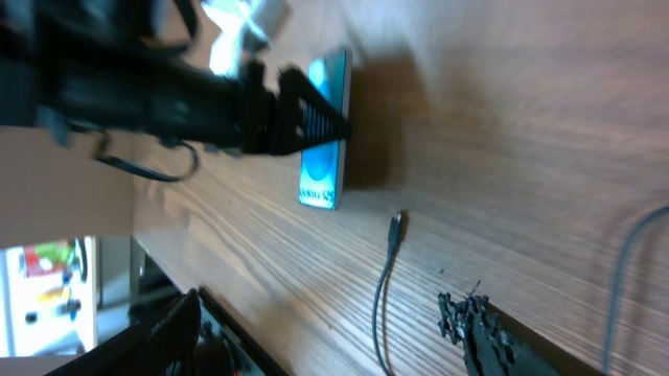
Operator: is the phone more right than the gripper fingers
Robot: Nope
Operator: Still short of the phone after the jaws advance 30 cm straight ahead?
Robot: Nope
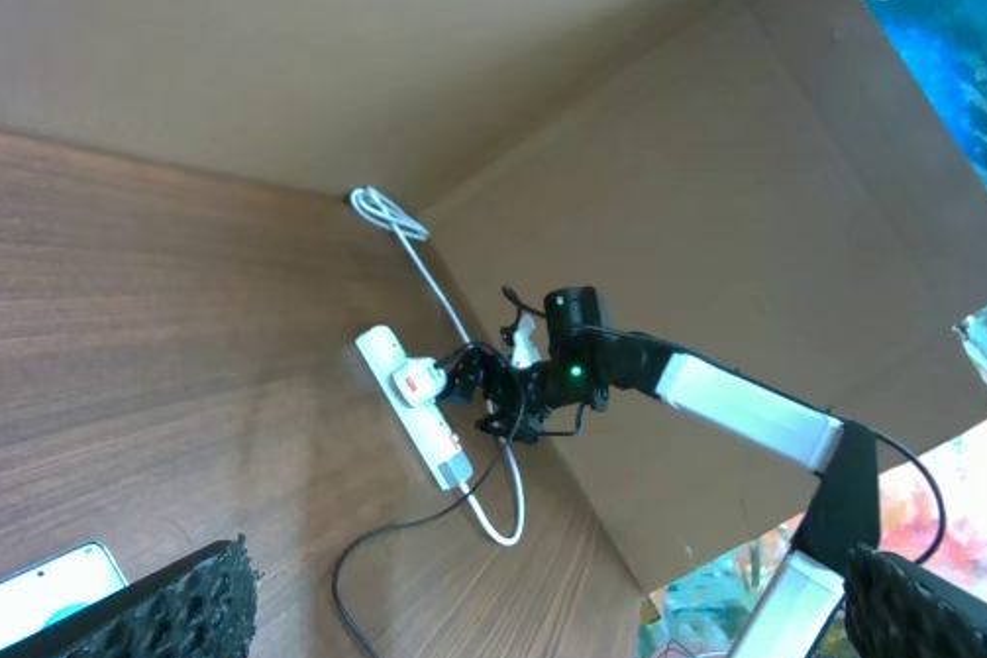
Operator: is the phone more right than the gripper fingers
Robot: Nope
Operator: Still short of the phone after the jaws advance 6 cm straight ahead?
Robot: Yep
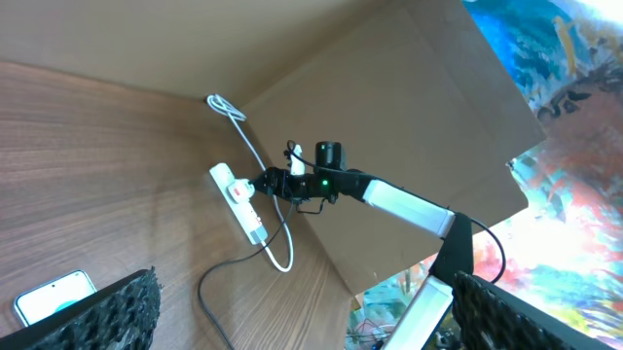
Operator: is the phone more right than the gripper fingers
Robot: Nope
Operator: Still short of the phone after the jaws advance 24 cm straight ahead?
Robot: Nope
